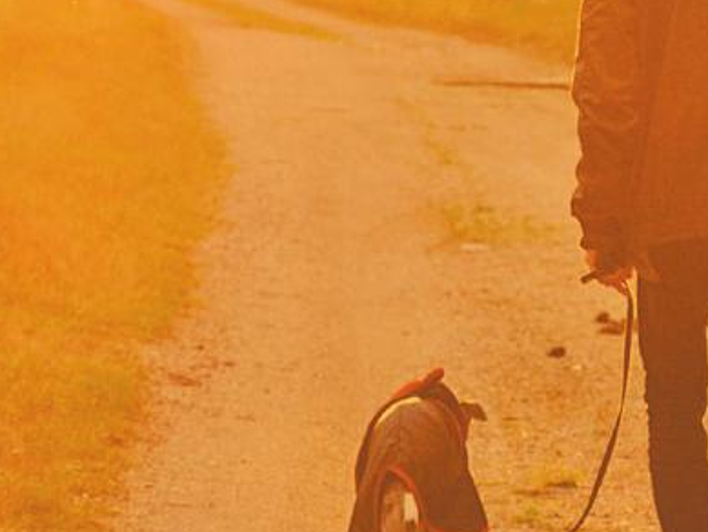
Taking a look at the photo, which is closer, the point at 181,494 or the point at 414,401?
the point at 414,401

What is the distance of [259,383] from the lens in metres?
9.29

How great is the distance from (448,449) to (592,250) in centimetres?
71

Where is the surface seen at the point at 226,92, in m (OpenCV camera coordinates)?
(-1.32, -1.80, 20.10)

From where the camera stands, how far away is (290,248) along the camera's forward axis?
12.5 m

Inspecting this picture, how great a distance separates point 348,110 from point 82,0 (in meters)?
12.0

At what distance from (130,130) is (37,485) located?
905 centimetres

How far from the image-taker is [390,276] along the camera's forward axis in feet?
38.2

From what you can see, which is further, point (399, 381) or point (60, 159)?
point (60, 159)

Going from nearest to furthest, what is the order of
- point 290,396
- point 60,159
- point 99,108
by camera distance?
point 290,396, point 60,159, point 99,108

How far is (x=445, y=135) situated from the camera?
56.6 ft

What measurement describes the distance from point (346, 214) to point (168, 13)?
17.7 m

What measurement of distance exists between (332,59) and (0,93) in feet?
24.2

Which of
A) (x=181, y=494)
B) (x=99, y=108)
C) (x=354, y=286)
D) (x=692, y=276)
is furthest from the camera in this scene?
(x=99, y=108)

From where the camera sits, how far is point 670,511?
19.0ft

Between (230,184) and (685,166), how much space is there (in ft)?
31.0

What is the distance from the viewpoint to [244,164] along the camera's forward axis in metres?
15.6

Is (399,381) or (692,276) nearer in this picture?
(692,276)

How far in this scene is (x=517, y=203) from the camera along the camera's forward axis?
13932 millimetres

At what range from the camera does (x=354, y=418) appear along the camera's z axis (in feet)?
28.2

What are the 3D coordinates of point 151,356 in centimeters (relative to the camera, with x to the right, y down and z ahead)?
(-102, 46, 980)

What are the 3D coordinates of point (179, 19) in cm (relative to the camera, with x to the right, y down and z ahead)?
(-267, -376, 2963)

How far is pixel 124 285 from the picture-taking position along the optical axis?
36.0 ft
